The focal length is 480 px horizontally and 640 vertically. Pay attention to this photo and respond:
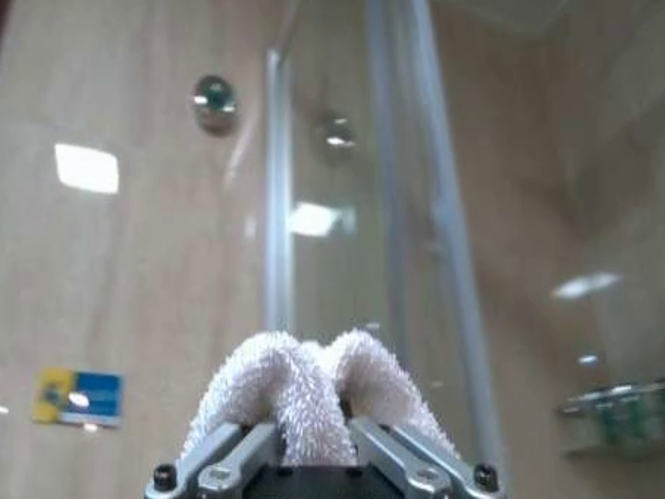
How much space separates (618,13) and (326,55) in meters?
0.881

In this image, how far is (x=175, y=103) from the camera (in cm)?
92.6

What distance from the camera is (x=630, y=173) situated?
1.225 m

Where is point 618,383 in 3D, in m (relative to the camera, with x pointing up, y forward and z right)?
(-0.237, 1.185, 0.667)

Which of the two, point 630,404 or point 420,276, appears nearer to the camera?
point 420,276

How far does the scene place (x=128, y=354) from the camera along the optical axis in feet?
2.458

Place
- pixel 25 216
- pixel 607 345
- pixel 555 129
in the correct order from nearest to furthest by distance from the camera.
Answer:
pixel 25 216, pixel 607 345, pixel 555 129

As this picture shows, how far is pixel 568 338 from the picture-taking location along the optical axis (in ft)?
3.876

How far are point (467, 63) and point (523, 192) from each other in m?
0.322

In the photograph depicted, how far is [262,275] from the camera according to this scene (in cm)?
88.9

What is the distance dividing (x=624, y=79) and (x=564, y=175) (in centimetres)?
22.2

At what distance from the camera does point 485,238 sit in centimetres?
117.6

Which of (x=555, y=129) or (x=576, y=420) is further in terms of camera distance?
(x=555, y=129)

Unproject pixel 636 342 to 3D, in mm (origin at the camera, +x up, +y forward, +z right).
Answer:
(-163, 1176, 699)

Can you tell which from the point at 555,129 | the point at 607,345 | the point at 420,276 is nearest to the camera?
the point at 420,276

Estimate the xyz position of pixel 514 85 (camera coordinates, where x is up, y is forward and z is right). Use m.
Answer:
(0.358, 1.448, 0.524)

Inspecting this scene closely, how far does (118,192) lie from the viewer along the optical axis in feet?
2.688

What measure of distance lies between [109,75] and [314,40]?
401 mm

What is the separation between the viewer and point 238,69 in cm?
101.8

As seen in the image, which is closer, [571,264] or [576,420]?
[576,420]

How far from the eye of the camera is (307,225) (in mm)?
882

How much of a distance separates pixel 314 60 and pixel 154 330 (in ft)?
1.538

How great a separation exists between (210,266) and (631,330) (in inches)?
38.85
